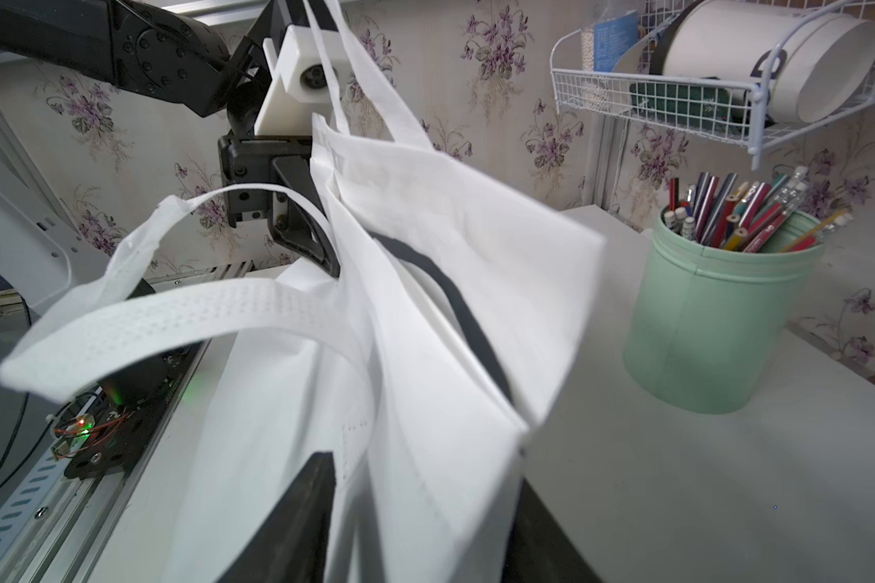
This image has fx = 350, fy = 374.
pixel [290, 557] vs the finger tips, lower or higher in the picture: lower
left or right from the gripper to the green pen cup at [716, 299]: right
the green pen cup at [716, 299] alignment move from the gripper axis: right: 23.9 cm / down: 4.8 cm
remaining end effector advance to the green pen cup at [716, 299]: 16.9 cm
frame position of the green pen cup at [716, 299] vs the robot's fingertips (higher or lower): higher
